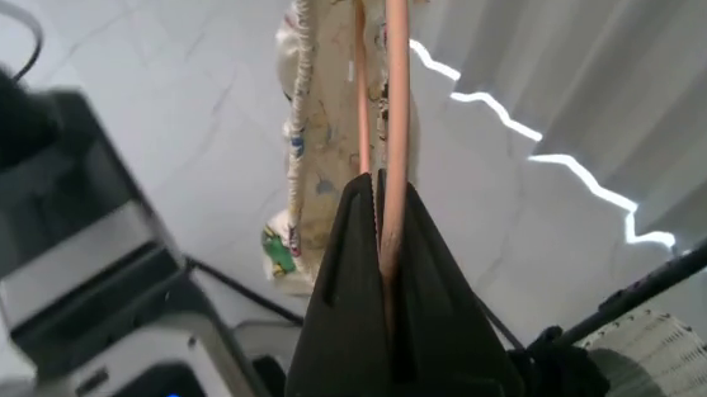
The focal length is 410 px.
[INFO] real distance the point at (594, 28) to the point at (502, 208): 0.59 metres.
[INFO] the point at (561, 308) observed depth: 1.18 metres.
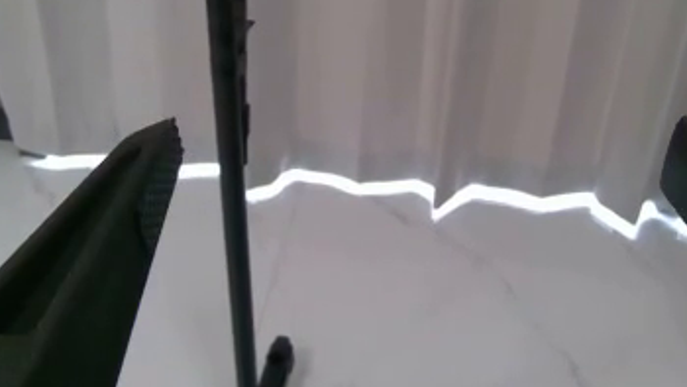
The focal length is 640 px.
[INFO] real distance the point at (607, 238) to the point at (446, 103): 0.44 metres.
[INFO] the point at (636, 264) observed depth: 1.24 metres.
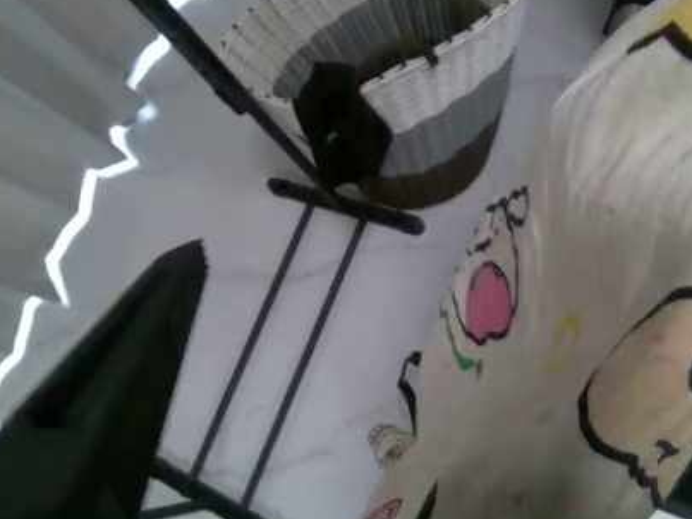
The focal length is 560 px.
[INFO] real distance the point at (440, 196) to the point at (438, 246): 0.11 metres.
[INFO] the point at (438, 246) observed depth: 1.19 metres.
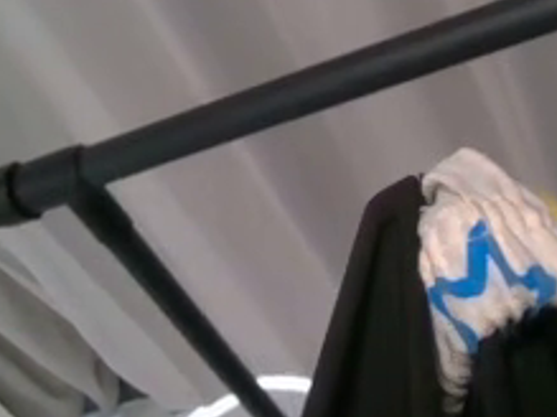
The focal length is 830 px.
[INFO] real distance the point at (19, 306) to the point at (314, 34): 0.87 metres.
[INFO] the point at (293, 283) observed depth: 1.56 metres.
